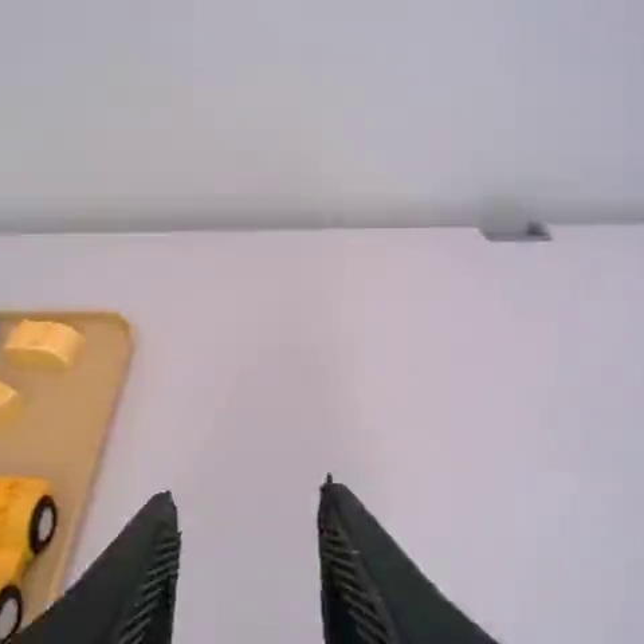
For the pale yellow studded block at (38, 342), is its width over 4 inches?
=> No
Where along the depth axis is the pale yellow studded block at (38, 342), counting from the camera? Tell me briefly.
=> Somewhere near 15.2 inches.
